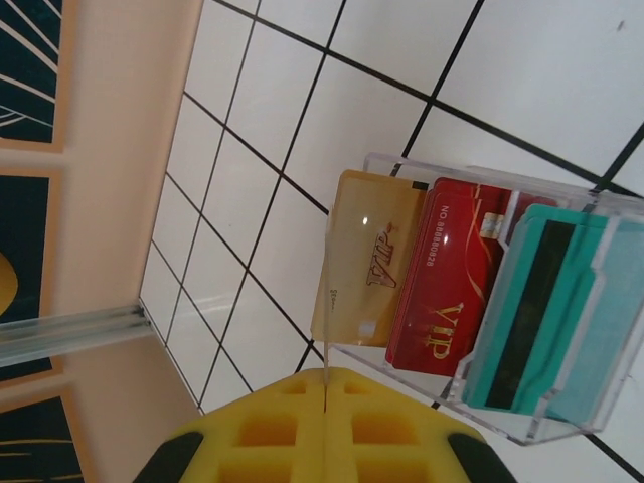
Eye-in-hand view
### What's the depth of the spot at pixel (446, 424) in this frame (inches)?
Roughly 2.6 inches.

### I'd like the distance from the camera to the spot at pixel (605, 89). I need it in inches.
Depth: 6.7 inches.

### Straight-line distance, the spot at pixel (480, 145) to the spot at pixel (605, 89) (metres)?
Roughly 0.057 metres.

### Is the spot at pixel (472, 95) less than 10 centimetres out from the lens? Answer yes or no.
No.

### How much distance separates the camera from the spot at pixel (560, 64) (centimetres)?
That's 18.2 centimetres.

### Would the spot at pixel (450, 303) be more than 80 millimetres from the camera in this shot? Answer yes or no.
Yes.

